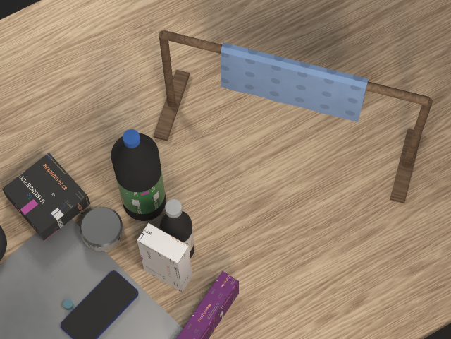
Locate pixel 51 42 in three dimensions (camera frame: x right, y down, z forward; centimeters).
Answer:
(-37.3, -27.2, 247.3)

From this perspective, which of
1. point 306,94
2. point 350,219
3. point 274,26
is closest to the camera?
point 306,94

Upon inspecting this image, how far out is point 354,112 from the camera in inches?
85.35

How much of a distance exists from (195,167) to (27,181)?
0.341 m

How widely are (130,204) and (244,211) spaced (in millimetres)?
237

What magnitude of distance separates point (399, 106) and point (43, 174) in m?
0.747

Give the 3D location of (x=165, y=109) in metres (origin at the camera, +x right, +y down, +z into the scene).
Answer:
(-0.124, -0.124, 2.395)

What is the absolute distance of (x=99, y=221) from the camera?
2274 mm

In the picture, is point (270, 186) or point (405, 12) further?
point (405, 12)

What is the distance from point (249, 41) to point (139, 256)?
53.1 cm

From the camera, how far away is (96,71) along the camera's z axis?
2.445m

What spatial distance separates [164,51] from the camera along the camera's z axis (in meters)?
2.174

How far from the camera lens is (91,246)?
7.434 ft

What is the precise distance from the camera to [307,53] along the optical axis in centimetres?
245.7

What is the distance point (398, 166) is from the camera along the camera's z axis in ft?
7.684

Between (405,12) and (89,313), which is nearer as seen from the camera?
(89,313)

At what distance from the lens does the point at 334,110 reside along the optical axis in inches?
85.93
